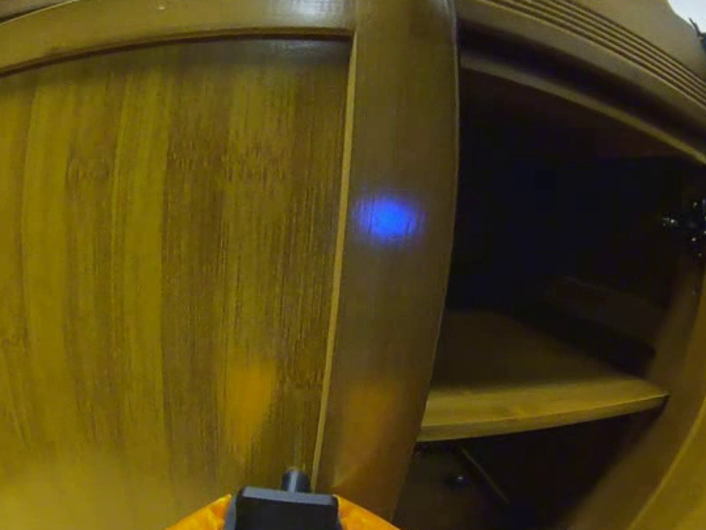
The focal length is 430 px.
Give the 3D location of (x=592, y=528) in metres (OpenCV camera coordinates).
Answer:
(0.243, 0.262, 0.274)

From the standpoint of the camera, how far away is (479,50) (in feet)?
0.539

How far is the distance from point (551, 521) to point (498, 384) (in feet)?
0.818

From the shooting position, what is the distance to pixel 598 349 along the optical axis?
0.328 metres

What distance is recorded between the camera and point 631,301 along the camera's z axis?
299 mm

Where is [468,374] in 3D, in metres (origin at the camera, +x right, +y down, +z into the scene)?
(0.081, 0.081, 0.270)

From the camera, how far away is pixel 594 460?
306mm

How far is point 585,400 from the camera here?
0.763 ft

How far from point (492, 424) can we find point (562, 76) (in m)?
0.206

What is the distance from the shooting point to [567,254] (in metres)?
0.390

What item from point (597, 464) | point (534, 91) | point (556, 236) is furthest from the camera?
point (556, 236)

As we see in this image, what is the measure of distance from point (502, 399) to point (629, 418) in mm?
163

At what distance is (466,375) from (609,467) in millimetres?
196

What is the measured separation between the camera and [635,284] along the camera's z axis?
297 millimetres

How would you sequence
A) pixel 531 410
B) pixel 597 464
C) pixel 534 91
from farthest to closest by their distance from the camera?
pixel 597 464
pixel 531 410
pixel 534 91

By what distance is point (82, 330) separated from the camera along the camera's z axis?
11.3 cm

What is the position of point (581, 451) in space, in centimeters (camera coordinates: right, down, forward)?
(23.2, 19.1, 32.8)

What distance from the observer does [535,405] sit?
223mm

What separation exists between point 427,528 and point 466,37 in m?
0.484

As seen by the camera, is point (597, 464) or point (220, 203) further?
point (597, 464)

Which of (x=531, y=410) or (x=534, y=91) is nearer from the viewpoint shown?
(x=534, y=91)

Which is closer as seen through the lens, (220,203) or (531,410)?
(220,203)

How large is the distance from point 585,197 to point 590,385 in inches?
8.11
